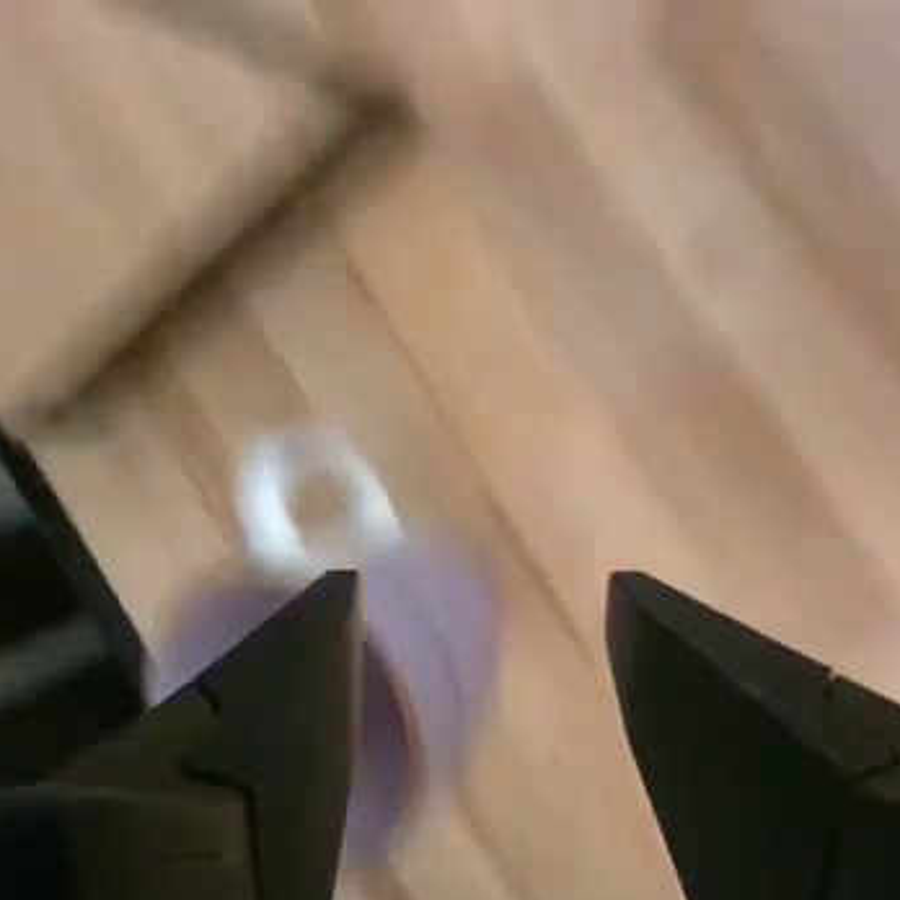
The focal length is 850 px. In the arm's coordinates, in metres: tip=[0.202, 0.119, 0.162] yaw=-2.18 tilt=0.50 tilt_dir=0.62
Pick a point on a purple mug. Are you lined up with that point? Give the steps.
Purple mug: at (435, 632)
Where the gripper would land: (717, 423)
Offset right in the image: about -0.059 m
Offset up in the image: about -0.051 m
Image right, in the arm's axes = (cos(yaw), sin(yaw)) = (cos(-2.18), sin(-2.18)) = (-0.572, -0.820)
Image up, in the arm's axes = (-sin(yaw), cos(yaw)) = (0.820, -0.572)
Move = offset right * image right + offset up * image up = -0.059 * (-0.572, -0.820) + (-0.051) * (0.820, -0.572) = (-0.008, 0.078) m
New position = tip + move = (0.202, 0.119) + (-0.008, 0.078) = (0.194, 0.197) m
Distance to move = sqrt((-0.008)^2 + 0.078^2) = 0.078 m
Lined up (within 0.02 m)? 0.078 >= 0.02, so no
